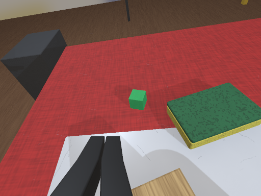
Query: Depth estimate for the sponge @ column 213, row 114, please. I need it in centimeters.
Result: 20.2 cm.
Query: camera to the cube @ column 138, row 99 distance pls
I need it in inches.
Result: 9.5 in.
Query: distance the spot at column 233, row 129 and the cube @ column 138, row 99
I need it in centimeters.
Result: 13.5 cm.
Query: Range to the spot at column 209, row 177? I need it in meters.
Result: 0.174 m.
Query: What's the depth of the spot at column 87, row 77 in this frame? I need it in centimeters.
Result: 34.5 cm.
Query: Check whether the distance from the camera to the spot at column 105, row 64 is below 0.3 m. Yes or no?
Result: No.
